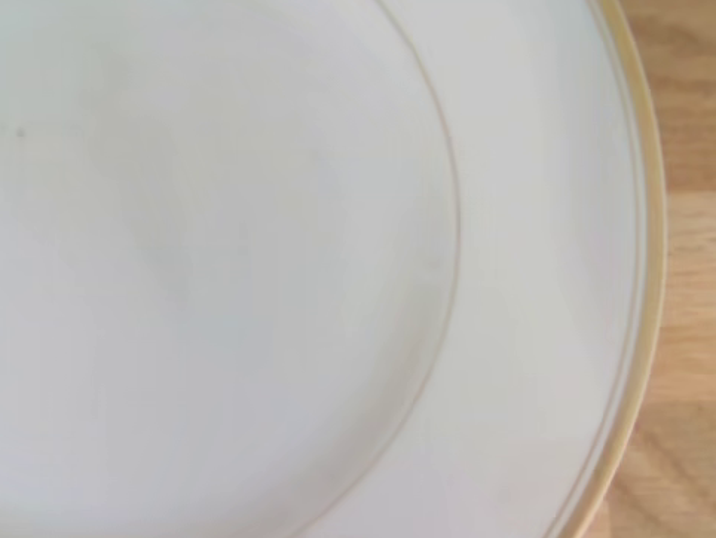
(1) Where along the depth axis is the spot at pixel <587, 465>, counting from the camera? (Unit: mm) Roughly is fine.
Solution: 202
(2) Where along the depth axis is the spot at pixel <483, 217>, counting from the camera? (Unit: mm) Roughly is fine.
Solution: 213
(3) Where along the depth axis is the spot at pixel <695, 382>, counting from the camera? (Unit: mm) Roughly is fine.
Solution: 220
